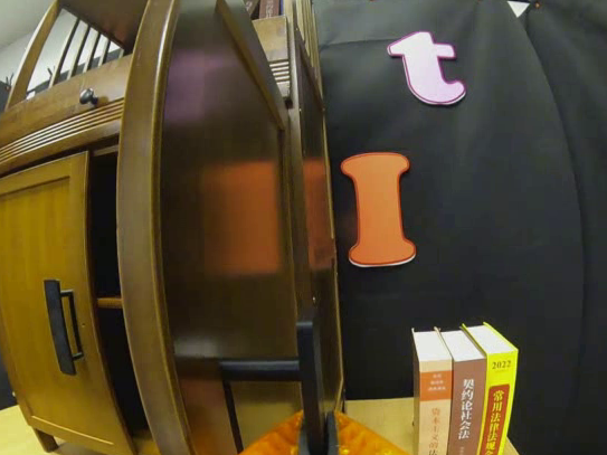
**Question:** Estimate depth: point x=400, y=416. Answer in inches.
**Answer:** approximately 28.0 in

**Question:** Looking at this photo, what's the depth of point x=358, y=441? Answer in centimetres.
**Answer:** approximately 10.1 cm

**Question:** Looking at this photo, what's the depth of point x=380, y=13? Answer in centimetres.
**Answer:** approximately 96.6 cm

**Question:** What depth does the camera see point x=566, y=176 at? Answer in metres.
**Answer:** approximately 0.785 m

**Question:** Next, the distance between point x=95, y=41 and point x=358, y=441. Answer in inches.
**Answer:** approximately 45.6 in

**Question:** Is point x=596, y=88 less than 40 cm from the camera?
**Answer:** no

